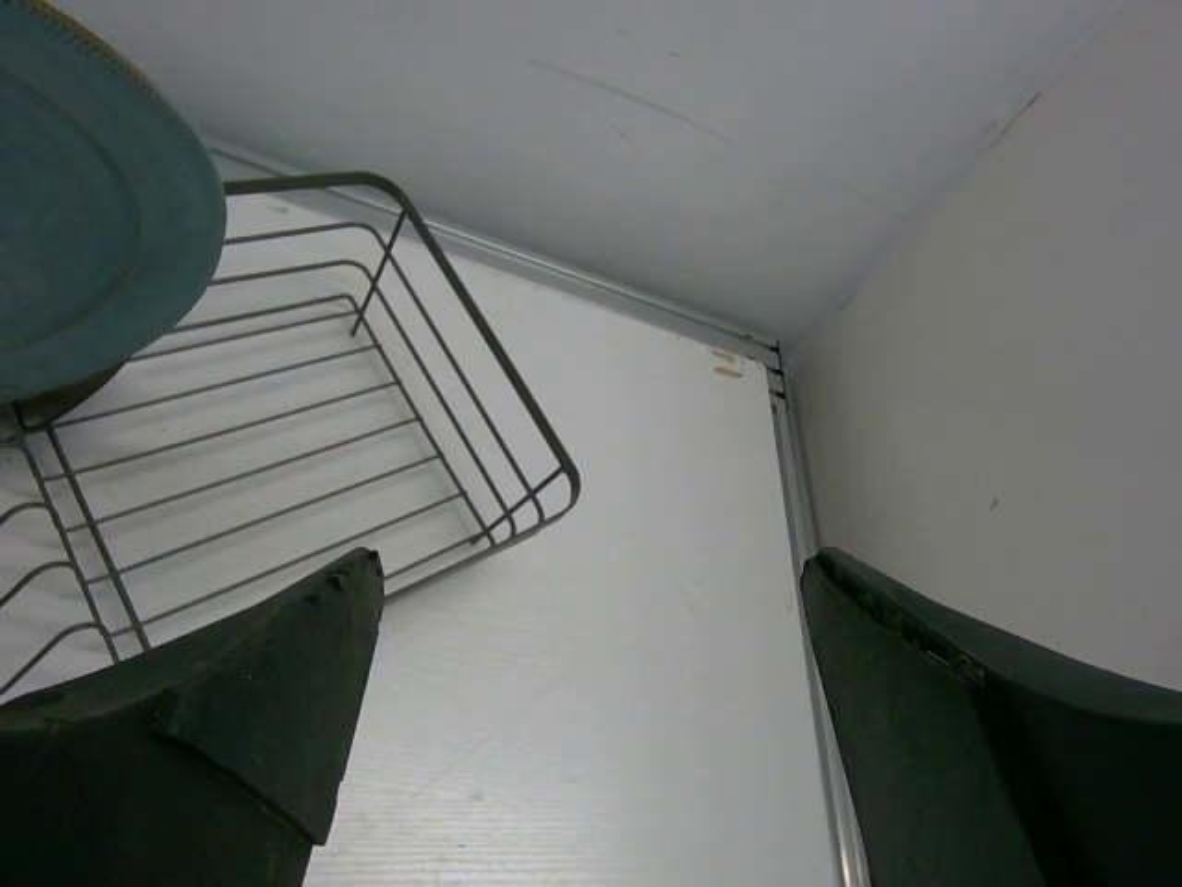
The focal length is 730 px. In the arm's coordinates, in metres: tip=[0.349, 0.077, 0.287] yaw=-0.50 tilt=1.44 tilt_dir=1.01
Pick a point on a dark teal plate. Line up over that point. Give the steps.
Dark teal plate: pixel (113, 202)
Going straight down, the gripper lands at: (361, 785)
Error right in the picture ≈ -0.142 m
Error up in the picture ≈ 0.145 m
Picture right, in the arm's axes = (cos(yaw), sin(yaw)) = (cos(-0.50), sin(-0.50)) = (0.878, -0.479)
Picture up, in the arm's axes = (-sin(yaw), cos(yaw)) = (0.479, 0.878)
Move = error right × picture right + error up × picture up = -0.142 × (0.878, -0.479) + 0.145 × (0.479, 0.878) = (-0.055, 0.195) m
Target = tip + move = (0.349, 0.077) + (-0.055, 0.195) = (0.294, 0.272) m
Distance to move = √((-0.055)² + 0.195²) = 0.203 m
Already lined up (within 0.02 m)? 0.203 ≥ 0.02, so no
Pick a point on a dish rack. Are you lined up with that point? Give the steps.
Dish rack: pixel (335, 405)
Going straight down, the gripper lands at: (361, 785)
Error right in the picture ≈ -0.056 m
Error up in the picture ≈ 0.224 m
Picture right, in the arm's axes = (cos(yaw), sin(yaw)) = (cos(-0.50), sin(-0.50)) = (0.878, -0.479)
Picture up, in the arm's axes = (-sin(yaw), cos(yaw)) = (0.479, 0.878)
Move = error right × picture right + error up × picture up = -0.056 × (0.878, -0.479) + 0.224 × (0.479, 0.878) = (0.058, 0.223) m
Target = tip + move = (0.349, 0.077) + (0.058, 0.223) = (0.407, 0.300) m
Distance to move = √(0.058² + 0.223²) = 0.230 m
Lined up (within 0.02 m)? 0.230 ≥ 0.02, so no
